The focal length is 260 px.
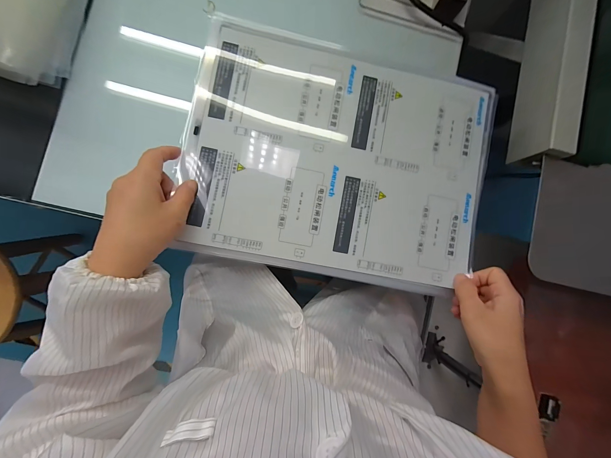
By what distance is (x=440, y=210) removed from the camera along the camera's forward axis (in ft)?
1.14

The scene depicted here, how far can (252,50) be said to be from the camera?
33.6 centimetres

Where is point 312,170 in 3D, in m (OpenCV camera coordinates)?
(0.009, -0.073, 0.334)

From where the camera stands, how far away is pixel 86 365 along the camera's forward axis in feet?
0.70

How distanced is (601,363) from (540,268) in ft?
1.41

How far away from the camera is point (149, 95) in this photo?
0.52 m

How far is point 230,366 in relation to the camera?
283 mm

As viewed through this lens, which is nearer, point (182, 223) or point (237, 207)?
point (182, 223)

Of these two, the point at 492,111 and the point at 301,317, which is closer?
the point at 301,317

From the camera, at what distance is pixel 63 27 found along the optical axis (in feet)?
1.07

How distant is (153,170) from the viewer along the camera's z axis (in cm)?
26.0

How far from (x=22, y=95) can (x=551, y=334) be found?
134.7 cm

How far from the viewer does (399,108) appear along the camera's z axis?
34.7 centimetres

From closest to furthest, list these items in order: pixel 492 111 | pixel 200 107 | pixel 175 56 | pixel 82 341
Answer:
pixel 82 341 < pixel 200 107 < pixel 492 111 < pixel 175 56

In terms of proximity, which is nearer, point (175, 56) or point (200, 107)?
point (200, 107)

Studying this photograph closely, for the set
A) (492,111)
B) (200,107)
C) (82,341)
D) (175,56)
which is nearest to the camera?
(82,341)

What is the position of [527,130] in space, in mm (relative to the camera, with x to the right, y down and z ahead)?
(348, -155, 415)

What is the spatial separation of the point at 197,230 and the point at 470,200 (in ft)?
1.15

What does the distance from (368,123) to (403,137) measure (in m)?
0.05

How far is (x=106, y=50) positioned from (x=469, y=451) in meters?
0.69

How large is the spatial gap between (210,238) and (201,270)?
14.8 centimetres

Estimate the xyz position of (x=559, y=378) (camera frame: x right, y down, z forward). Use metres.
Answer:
(0.713, 0.419, 0.738)

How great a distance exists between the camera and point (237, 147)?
327mm
